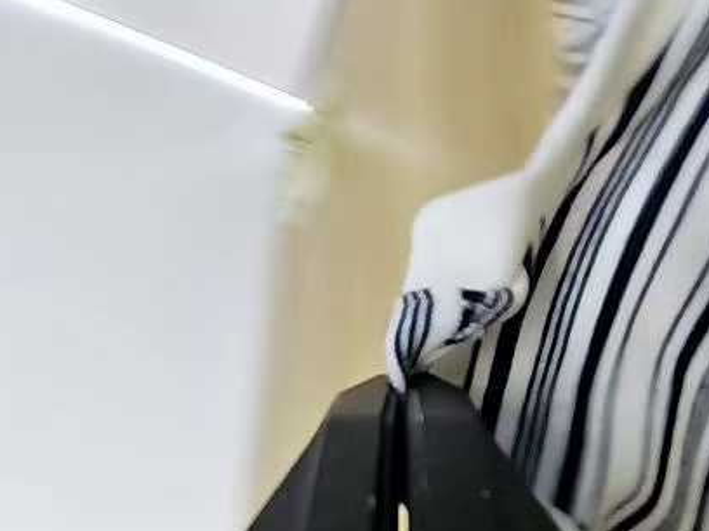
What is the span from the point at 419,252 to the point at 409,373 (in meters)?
0.02

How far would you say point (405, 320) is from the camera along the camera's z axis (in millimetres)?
88

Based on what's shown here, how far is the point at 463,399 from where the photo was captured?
7.8 cm

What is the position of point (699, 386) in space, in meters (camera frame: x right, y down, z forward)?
(0.071, 0.025, 0.102)

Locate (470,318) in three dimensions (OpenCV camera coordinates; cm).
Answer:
(2.0, 0.9, 8.8)

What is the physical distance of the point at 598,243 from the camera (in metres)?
0.11

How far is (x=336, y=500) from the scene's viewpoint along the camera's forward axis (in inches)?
2.42

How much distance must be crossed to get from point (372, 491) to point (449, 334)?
0.03m

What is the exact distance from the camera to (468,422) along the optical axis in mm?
73

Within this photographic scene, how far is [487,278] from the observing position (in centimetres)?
9.2

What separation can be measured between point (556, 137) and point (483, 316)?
2.05 inches

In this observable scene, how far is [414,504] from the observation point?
6.0 cm

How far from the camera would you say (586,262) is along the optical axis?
0.11 m

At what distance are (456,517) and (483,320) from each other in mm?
39

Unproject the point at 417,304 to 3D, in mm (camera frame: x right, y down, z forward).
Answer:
(11, 7, 89)

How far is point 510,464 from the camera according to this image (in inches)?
2.54

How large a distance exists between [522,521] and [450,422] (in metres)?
0.02
